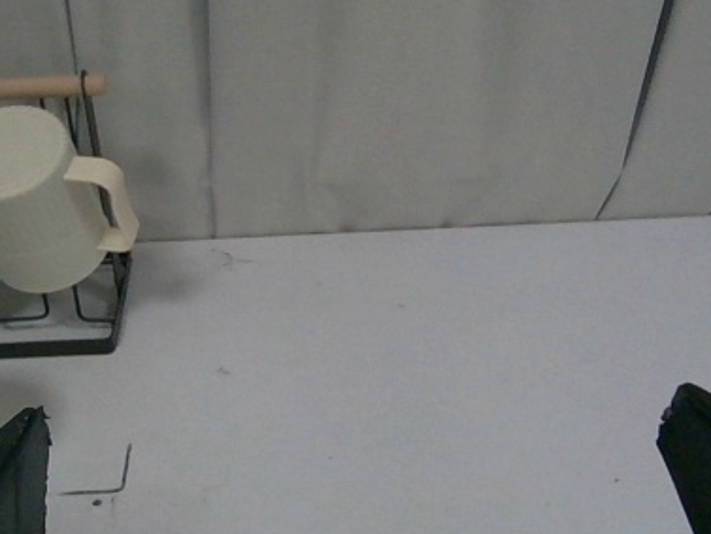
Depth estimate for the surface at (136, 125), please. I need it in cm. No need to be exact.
56 centimetres.
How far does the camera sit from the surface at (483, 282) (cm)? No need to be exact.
61 centimetres.
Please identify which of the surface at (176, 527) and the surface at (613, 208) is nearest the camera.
The surface at (176, 527).
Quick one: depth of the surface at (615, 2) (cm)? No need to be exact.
55 centimetres.
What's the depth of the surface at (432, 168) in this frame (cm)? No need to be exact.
63 centimetres.
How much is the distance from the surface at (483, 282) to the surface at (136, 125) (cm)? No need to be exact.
30 centimetres.
